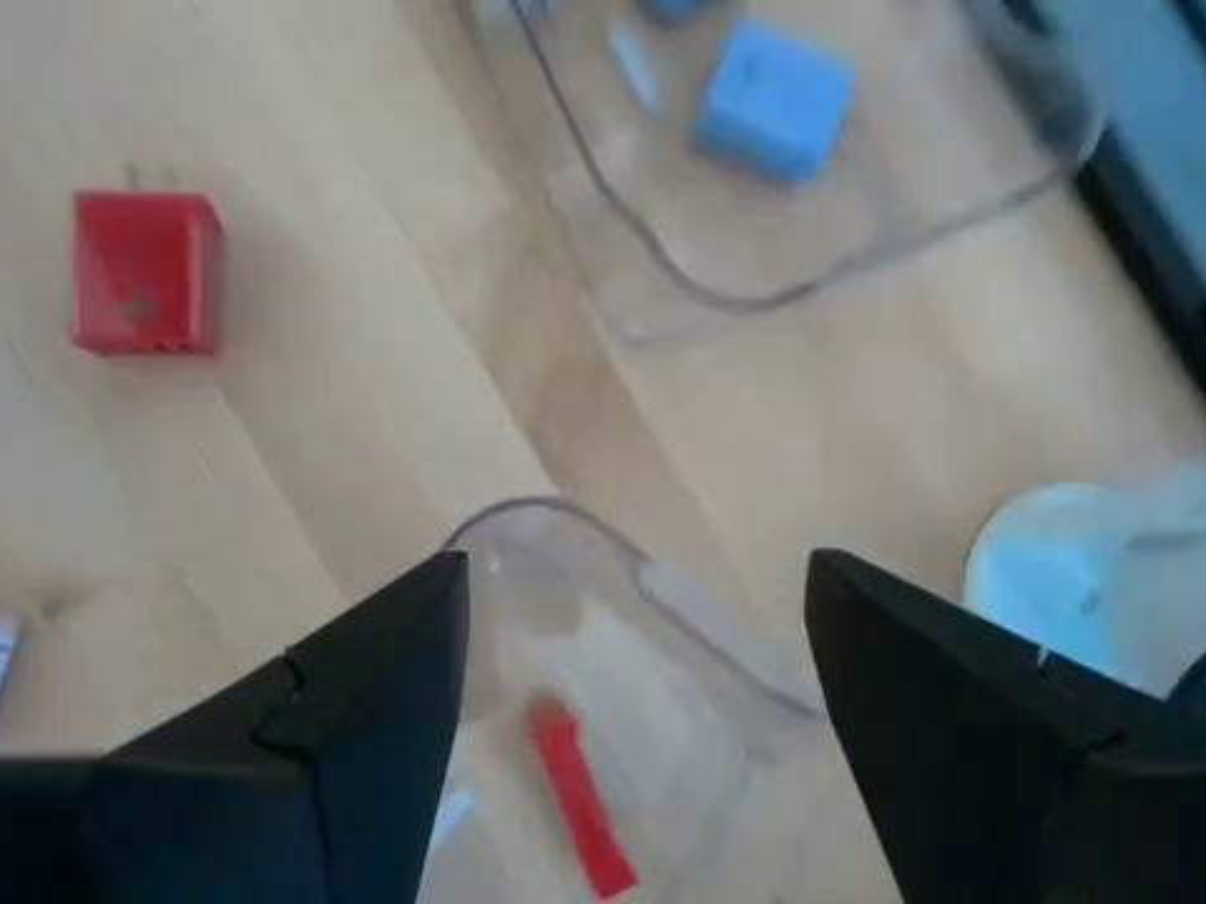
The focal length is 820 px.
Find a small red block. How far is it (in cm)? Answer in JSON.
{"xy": [144, 267], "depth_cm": 29.3}
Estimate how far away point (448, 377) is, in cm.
33.1
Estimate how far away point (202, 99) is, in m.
0.327
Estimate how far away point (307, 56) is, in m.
0.336
